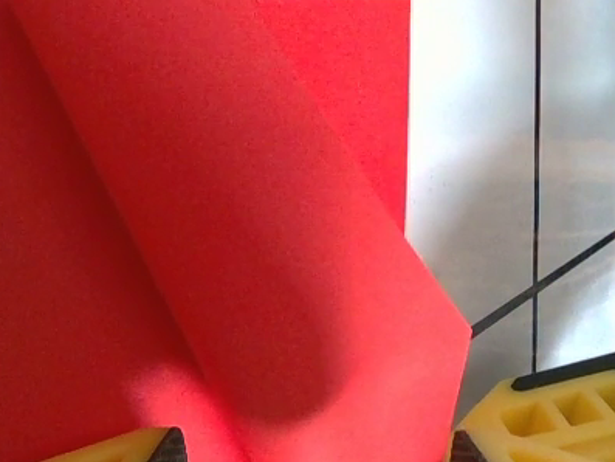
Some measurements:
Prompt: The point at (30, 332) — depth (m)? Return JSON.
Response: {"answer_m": 0.080}

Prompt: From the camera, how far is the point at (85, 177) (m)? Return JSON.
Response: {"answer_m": 0.084}

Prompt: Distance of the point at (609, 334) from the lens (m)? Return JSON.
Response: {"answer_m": 0.277}

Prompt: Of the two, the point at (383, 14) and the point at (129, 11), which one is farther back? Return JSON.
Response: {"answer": "point at (383, 14)"}

